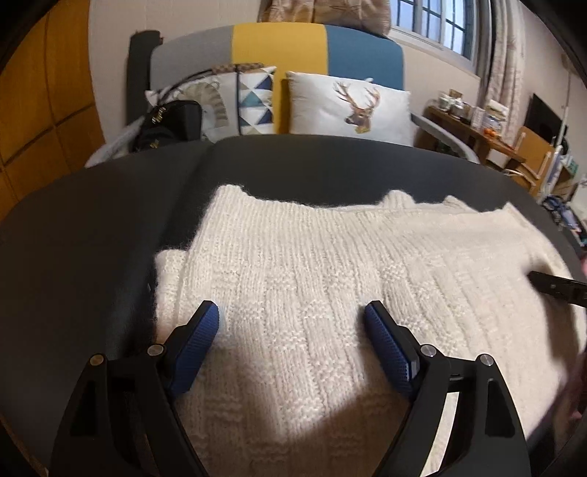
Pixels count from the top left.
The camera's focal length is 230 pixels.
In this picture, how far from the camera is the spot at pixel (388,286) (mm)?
128 mm.
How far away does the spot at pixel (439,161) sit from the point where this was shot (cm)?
36.8 cm.
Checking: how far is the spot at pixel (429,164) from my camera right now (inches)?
13.7 in.
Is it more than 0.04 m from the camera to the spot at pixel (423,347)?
Yep.
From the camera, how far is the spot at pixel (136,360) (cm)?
6.1 cm.
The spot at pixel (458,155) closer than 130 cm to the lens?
Yep.
